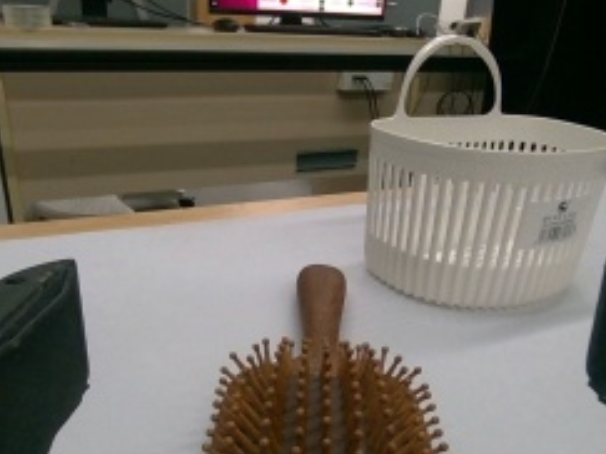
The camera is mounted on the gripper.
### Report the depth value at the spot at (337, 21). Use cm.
~190.9 cm

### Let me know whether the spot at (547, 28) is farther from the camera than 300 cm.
no

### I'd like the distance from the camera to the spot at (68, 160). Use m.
~1.368 m

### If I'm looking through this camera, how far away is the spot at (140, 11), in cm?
~200.2 cm

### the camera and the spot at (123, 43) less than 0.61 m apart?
no

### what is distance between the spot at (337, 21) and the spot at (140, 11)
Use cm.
~73.1 cm

